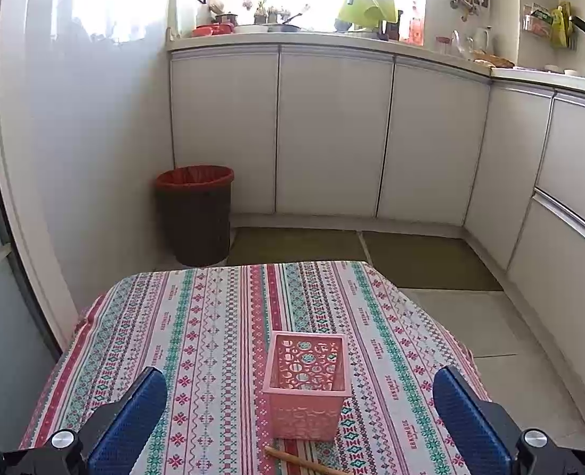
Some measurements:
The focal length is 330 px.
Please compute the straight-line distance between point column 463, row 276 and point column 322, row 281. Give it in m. 0.772
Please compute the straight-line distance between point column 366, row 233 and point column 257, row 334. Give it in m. 0.959
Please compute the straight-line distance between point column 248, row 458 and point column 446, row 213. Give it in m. 1.255
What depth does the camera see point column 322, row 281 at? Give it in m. 0.561
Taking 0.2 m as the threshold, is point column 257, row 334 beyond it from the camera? Yep.
